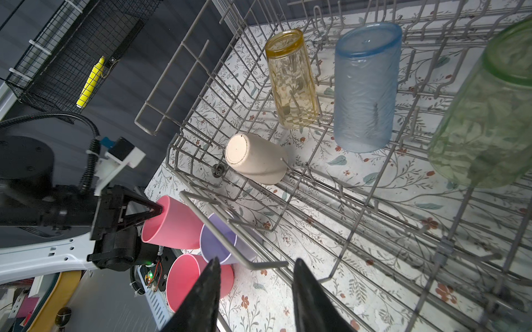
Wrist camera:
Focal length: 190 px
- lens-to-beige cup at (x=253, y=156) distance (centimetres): 28.1
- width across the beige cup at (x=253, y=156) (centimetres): 6.5
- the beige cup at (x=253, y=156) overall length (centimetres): 11.6
